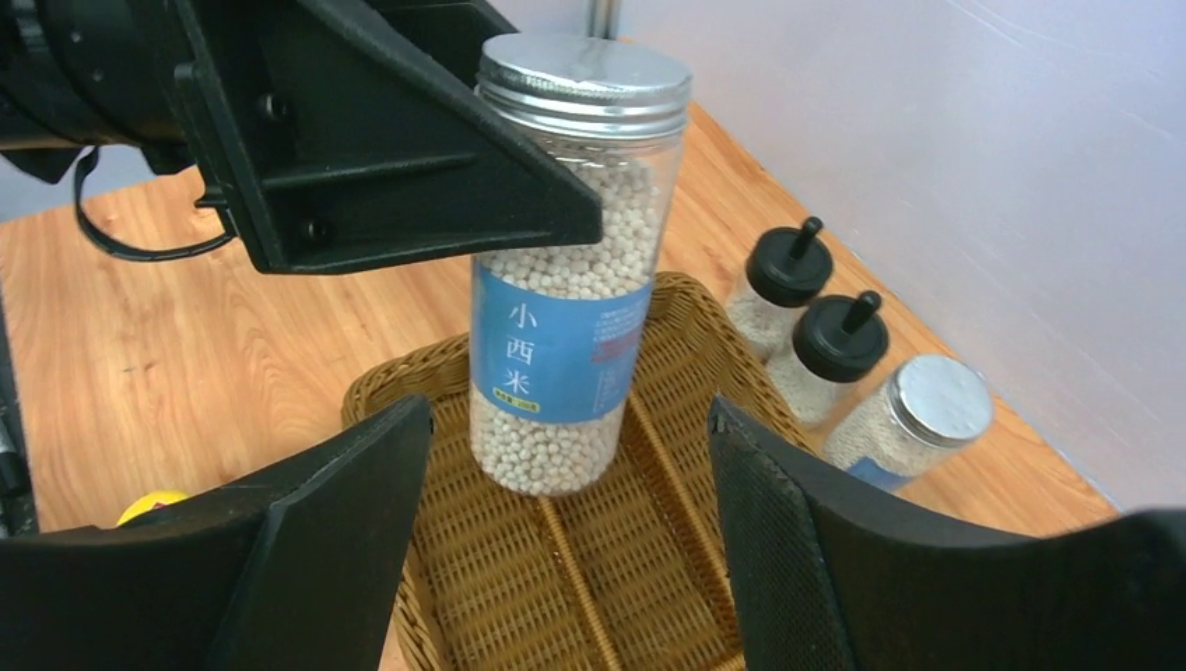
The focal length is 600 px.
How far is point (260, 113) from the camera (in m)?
0.134
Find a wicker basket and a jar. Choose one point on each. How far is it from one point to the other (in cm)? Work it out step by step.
Wicker basket: pixel (462, 587), depth ≈ 40.4 cm
Jar: pixel (567, 280), depth ≈ 17.1 cm
Gap in the image plane ≈ 20.3 cm
Depth gap = 40.4 - 17.1 = 23.3 cm
Distance = sqrt(gap in the image plane^2 + depth gap^2) = sqrt(20.3^2 + 23.3^2) = 30.9 cm
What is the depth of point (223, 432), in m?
0.457
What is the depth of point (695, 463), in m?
0.467
